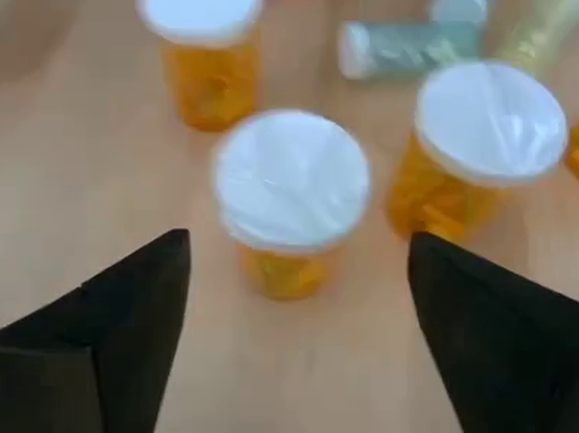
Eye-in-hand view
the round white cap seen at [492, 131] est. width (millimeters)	48
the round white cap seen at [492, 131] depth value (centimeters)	14.7
